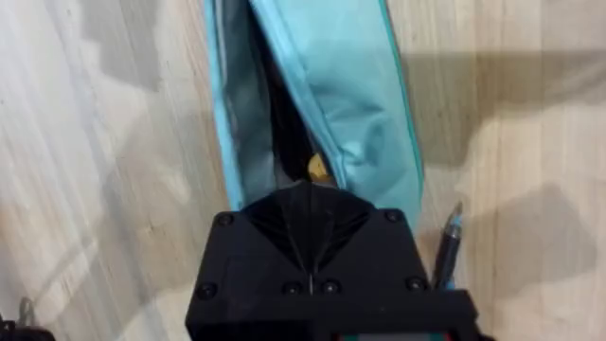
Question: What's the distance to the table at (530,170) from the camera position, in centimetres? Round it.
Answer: Relative to the camera, the table at (530,170) sits at a depth of 22 centimeters.

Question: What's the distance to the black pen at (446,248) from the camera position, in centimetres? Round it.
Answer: Relative to the camera, the black pen at (446,248) sits at a depth of 24 centimeters.

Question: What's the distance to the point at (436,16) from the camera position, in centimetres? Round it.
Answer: Relative to the camera, the point at (436,16) sits at a depth of 21 centimeters.

